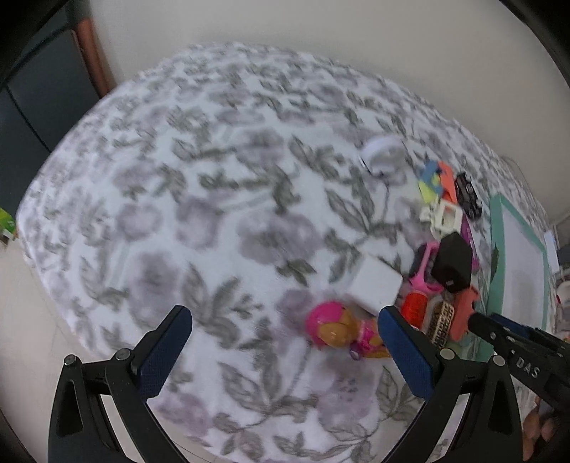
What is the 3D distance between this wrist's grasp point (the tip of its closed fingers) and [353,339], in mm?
67

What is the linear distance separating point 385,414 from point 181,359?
201mm

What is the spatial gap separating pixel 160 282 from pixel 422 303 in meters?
0.248

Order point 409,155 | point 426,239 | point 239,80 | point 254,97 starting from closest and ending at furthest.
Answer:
point 426,239 → point 409,155 → point 254,97 → point 239,80

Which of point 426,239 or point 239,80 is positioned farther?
point 239,80

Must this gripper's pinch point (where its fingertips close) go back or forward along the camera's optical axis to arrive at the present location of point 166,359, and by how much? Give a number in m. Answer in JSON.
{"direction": "back", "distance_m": 0.055}

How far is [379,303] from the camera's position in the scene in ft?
0.540

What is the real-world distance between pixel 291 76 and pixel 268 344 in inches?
17.02

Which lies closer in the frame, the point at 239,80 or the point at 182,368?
the point at 182,368

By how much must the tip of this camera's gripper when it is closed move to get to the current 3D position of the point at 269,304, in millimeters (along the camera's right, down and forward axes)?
(-12, 17, 53)

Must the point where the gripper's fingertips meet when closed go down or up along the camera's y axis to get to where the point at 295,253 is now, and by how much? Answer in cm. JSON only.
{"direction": "up", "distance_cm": 2.7}

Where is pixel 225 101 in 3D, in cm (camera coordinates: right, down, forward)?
(-9.3, -22.7, 28.5)

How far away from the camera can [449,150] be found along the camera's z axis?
28.6cm

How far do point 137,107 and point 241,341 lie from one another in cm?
44.1

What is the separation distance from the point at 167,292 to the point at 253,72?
415mm

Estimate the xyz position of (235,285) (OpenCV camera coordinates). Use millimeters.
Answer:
(-43, 36, 188)

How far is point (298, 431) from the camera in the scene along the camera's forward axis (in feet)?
0.464

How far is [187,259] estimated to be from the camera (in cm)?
19.3

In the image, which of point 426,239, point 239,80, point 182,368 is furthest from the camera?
point 239,80

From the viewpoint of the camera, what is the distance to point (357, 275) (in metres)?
0.172

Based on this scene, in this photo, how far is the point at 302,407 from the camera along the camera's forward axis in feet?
0.495

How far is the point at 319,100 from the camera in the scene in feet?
0.978

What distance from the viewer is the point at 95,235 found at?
194 millimetres

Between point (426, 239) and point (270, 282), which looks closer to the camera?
point (270, 282)

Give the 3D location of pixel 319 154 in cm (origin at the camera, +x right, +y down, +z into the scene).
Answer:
(4.3, -10.9, 24.8)

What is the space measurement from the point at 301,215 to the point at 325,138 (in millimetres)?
124

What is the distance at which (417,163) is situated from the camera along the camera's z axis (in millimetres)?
261
